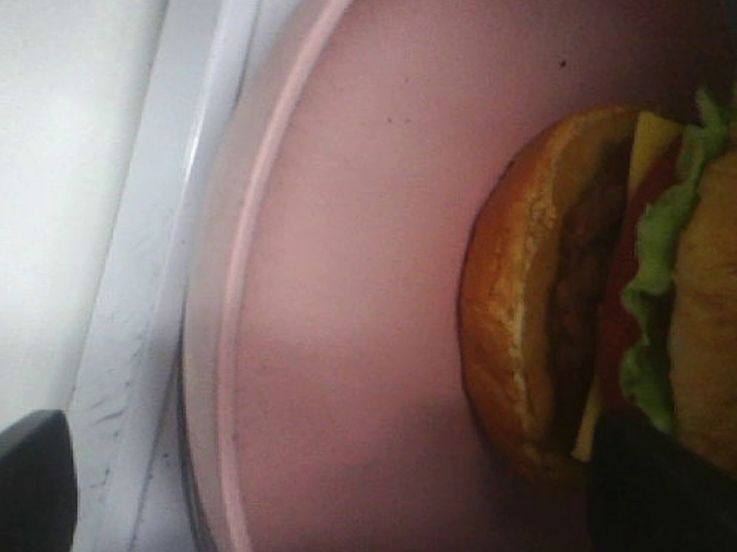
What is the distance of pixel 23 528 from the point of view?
9.8 centimetres

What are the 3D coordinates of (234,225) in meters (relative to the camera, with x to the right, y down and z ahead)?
(-0.022, -0.008, 0.120)

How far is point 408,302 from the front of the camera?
0.190 m

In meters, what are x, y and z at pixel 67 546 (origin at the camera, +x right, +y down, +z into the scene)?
(-0.047, 0.042, 0.114)

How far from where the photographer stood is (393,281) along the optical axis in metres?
0.185

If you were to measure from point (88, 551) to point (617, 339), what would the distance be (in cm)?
12.0

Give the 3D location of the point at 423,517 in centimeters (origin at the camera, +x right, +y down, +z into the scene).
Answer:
(1.4, 6.3, 19.5)

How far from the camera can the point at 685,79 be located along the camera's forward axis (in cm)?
22.3

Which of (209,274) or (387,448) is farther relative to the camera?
(387,448)

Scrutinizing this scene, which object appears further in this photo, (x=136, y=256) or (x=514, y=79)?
(x=514, y=79)

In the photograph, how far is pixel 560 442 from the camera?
0.631 feet

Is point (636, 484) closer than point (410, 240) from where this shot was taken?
Yes

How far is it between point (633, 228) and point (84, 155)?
0.431ft

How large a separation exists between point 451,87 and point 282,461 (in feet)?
0.330

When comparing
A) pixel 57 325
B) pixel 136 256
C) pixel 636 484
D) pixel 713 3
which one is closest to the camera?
pixel 636 484

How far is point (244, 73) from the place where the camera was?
0.519 feet

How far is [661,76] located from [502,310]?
92mm

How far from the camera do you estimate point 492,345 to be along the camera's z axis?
18.7 cm

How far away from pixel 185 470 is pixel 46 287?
5.9cm

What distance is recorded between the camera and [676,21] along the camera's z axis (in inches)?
8.42

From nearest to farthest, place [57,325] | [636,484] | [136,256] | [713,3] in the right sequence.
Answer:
[636,484] < [136,256] < [57,325] < [713,3]

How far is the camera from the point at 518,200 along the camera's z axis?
18.5 cm

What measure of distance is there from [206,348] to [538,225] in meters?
0.093
